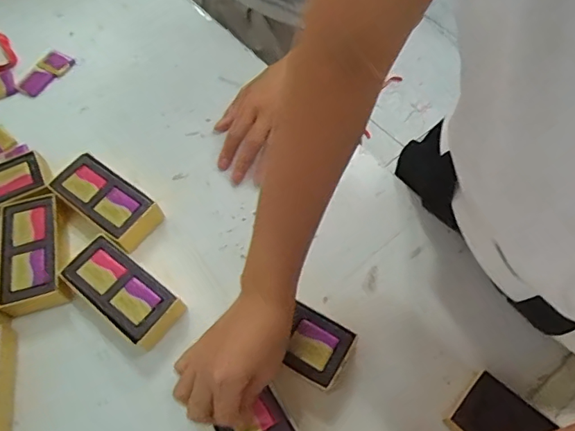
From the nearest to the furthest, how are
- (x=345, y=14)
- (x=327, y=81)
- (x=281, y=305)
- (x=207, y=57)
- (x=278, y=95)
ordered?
(x=345, y=14)
(x=327, y=81)
(x=281, y=305)
(x=278, y=95)
(x=207, y=57)

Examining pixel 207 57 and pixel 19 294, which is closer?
pixel 19 294

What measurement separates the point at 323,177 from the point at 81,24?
1.648ft

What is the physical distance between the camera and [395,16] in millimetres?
298

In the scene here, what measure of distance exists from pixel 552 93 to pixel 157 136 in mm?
468

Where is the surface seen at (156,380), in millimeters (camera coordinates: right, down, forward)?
(-119, 151, 453)

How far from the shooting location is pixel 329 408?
43.0 centimetres

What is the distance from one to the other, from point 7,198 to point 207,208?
0.21 m

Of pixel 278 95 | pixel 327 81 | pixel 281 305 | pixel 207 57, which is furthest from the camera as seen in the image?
pixel 207 57

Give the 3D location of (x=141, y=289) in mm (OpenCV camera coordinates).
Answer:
(-137, 70, 470)

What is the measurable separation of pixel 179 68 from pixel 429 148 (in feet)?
1.14

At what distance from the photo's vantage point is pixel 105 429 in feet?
1.46

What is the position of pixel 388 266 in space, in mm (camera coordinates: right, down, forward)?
(103, 52, 487)

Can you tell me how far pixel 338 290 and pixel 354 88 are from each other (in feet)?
0.72

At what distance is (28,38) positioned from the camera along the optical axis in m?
0.68

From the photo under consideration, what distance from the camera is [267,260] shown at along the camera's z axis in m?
0.38

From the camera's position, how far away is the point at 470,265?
478mm

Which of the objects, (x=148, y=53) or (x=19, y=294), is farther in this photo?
(x=148, y=53)

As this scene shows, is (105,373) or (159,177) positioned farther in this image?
(159,177)

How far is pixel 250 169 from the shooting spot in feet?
1.79

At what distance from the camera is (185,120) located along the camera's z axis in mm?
598

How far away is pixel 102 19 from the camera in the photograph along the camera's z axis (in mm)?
693

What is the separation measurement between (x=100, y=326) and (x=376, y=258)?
27.7cm
